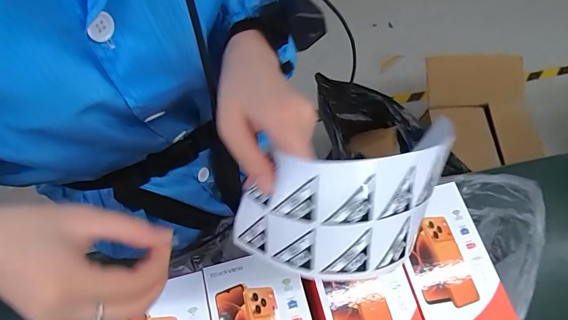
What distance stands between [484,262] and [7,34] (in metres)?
0.445

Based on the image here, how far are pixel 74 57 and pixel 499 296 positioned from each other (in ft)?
1.418

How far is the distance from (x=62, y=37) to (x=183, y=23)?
8.2 cm

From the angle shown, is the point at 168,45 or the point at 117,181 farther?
the point at 117,181

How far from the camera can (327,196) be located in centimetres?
22.6

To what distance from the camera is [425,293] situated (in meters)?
0.352

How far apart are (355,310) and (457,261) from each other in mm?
119

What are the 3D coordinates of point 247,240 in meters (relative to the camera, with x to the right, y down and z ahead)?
(-0.028, 0.062, 0.276)

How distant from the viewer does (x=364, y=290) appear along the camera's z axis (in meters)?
0.350

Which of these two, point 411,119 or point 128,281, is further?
point 411,119

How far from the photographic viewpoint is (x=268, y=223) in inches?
9.99

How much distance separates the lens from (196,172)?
0.486m

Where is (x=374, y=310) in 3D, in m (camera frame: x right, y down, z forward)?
(0.087, 0.144, 0.344)

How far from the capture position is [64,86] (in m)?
0.257

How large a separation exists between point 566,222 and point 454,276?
0.520 metres

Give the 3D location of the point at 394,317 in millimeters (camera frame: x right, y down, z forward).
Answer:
(106, 151, 344)

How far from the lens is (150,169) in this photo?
1.434 feet

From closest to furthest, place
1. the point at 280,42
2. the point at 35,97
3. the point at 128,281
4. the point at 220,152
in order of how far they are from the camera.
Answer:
the point at 128,281, the point at 35,97, the point at 280,42, the point at 220,152

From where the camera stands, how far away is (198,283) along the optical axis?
13.67 inches

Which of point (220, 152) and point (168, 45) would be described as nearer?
point (168, 45)

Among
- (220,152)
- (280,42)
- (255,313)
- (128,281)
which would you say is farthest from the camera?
(220,152)

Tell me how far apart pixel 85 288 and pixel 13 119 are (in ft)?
0.447

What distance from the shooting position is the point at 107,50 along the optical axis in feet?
0.837
